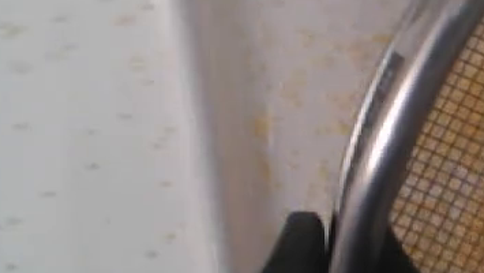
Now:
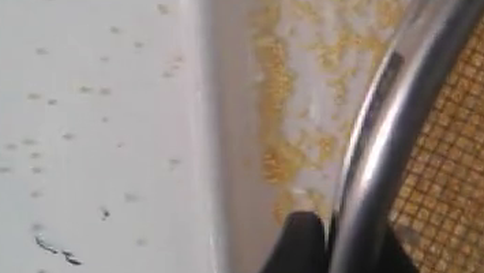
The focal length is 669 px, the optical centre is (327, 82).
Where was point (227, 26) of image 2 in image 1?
[214, 90]
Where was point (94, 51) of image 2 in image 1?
[78, 124]
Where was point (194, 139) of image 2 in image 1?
[186, 206]
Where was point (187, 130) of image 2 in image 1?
[179, 197]
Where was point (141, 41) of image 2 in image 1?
[126, 111]
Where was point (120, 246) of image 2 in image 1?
out of view
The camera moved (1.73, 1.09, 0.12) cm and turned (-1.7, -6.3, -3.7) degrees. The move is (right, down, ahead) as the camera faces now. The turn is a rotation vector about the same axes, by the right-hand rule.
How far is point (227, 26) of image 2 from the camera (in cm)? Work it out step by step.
Match in image 1: (214, 90)
Lens distortion: small
Without the rotation = (214, 90) rotated by (1.7, 6.3, 3.7) degrees = (289, 65)
Shift in x = 289 − 227 = 62 px
Pixels from centre = 289 − 327 = -38 px
Depth = (focal length × move right − pixels from centre × move ahead) ÷ shift = (669 × 1.73 − (-38) × 0.12) ÷ 62 = (1157.37 − (-4.56)) ÷ 62 = 1161.93 ÷ 62 = 18.7 cm
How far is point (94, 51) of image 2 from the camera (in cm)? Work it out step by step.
Match in image 1: (78, 124)
Lens distortion: small
Without the rotation = (78, 124) rotated by (1.7, 6.3, 3.7) degrees = (157, 90)
Shift in x = 157 − 94 = 63 px
Pixels from centre = 157 − 327 = -170 px
Depth = (focal length × move right − pixels from centre × move ahead) ÷ shift = (669 × 1.73 − (-170) × 0.12) ÷ 63 = (1157.37 − (-20.4)) ÷ 63 = 1177.77 ÷ 63 = 18.7 cm
